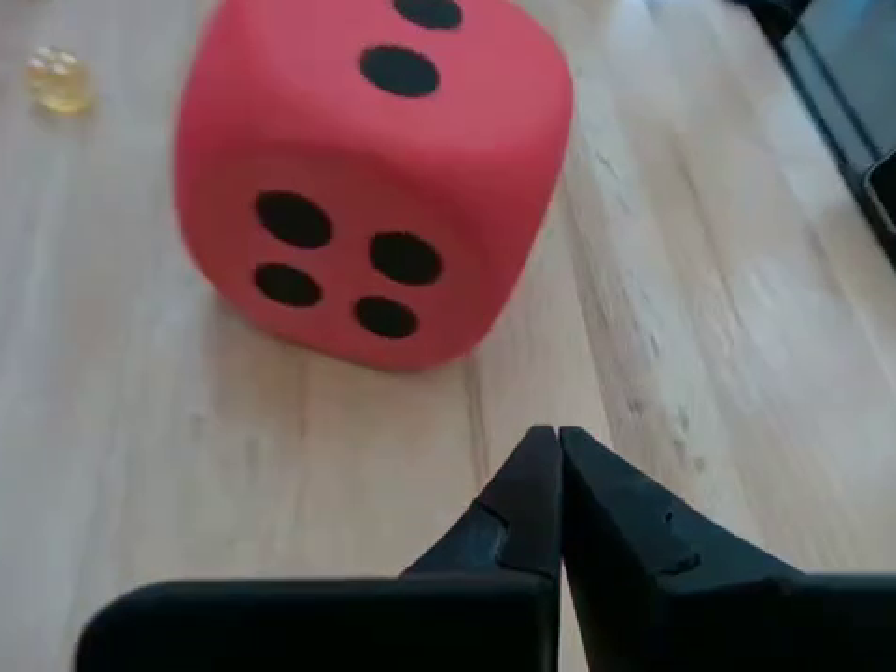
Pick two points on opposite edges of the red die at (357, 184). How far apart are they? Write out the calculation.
True span ≈ 8.2 cm
Edges: (176, 184), (553, 184)
Span in pixels = 553 - 176 = 377 px
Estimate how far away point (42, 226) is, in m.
0.17
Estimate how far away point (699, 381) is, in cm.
21.7
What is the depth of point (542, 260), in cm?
22.3
